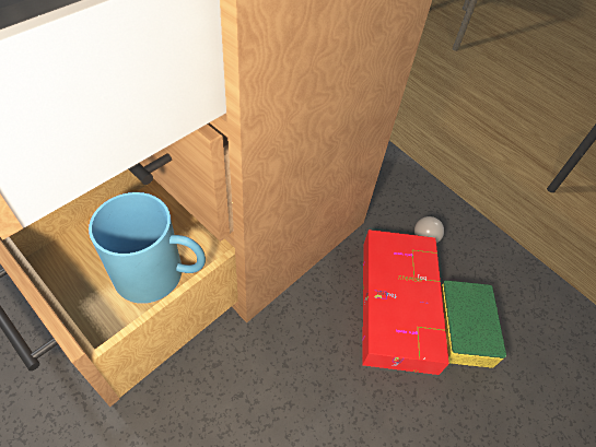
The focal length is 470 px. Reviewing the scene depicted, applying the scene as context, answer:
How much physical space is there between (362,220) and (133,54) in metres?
0.468

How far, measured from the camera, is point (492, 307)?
1.900 ft

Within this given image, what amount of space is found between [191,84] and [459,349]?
0.421m

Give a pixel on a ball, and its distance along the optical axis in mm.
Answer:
[430,227], 644 mm

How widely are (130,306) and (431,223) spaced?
15.91 inches

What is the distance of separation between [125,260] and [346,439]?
11.94 inches

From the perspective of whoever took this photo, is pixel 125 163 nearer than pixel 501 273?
Yes

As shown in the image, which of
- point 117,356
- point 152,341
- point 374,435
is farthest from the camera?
point 374,435

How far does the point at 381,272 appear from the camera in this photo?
1.953ft

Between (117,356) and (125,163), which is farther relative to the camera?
(117,356)

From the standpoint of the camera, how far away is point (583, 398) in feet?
1.838

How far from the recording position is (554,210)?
161.1 cm

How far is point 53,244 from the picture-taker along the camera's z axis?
0.608m

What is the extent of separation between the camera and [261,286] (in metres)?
0.545

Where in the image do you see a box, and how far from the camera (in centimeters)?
[402, 304], 57.1 centimeters

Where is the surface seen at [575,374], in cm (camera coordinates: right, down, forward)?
(33.1, 18.0, 57.7)

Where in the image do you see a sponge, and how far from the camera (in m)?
(471,325), 0.563 m

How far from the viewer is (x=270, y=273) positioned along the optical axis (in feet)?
1.772

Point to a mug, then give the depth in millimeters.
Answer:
(135, 233), 588 millimeters

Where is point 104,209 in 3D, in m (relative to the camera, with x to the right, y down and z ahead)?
(-0.217, -0.016, 0.523)

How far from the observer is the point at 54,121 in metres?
0.243
